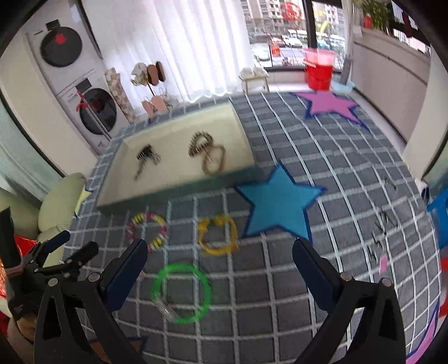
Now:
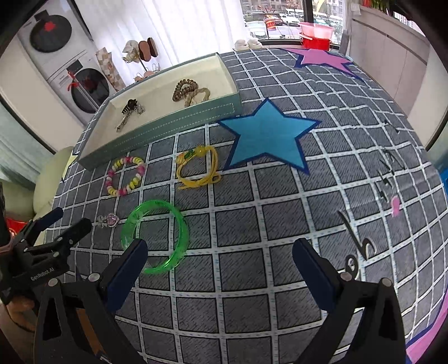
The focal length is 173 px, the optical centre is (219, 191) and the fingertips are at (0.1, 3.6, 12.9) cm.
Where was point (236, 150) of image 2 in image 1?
[252, 221]
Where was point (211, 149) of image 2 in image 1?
[230, 221]
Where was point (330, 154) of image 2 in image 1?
[332, 223]
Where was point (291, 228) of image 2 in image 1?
[294, 290]
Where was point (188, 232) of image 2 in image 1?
[211, 292]
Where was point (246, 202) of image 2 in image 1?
[259, 269]
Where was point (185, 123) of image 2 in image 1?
[204, 188]
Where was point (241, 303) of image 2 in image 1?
[252, 344]
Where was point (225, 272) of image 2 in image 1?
[241, 322]
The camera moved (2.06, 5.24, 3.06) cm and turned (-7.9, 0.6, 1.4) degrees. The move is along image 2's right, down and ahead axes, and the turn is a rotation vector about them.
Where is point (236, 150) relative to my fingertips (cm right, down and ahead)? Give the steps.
In image 1: (252, 221)
Lens distortion: small
Corrected for the turn = (252, 221) rotated by (7.9, -0.6, -1.4) degrees = (250, 196)
Parallax in y = 196 - 150 = 46 px
Pixels from centre = 196 - 191 = 5 px
Depth = (focal length * move down - pixels from centre * move ahead) / parallax = (173 * 5.24 - 5 * 3.06) / 46 = (906.52 - 15.3) / 46 = 891.22 / 46 = 19.4 cm
Right of the camera = (x - centre x) * depth / focal length = (236 - 219) * 19.4 / 173 = 1.9 cm
Down from the camera = (y - centre y) * depth / focal length = (150 - 191) * 19.4 / 173 = -4.6 cm
From the fingertips = (right, down, depth) - fingertips = (1.9, -4.6, 19.4) - (0.1, 3.6, 12.9) = (1.8, -8.2, 6.5) cm
Would closing now pinch that exact spot? no
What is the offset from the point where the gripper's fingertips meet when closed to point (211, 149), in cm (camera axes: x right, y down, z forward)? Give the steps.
In image 1: (230, 221)
Lens distortion: small
Corrected for the turn = (230, 221) rotated by (7.9, -0.6, -1.4) degrees = (228, 197)
Parallax in y = 197 - 149 = 48 px
Pixels from centre = 197 - 191 = 6 px
Depth = (focal length * move down - pixels from centre * move ahead) / parallax = (173 * 5.24 - 6 * 3.06) / 48 = (906.52 - 18.36) / 48 = 888.16 / 48 = 18.5 cm
Right of the camera = (x - centre x) * depth / focal length = (211 - 219) * 18.5 / 173 = -0.9 cm
Down from the camera = (y - centre y) * depth / focal length = (149 - 191) * 18.5 / 173 = -4.5 cm
From the fingertips = (right, down, depth) - fingertips = (-0.9, -4.5, 18.5) - (0.1, 3.6, 12.9) = (-1.0, -8.1, 5.6) cm
Would closing now pinch that exact spot? no
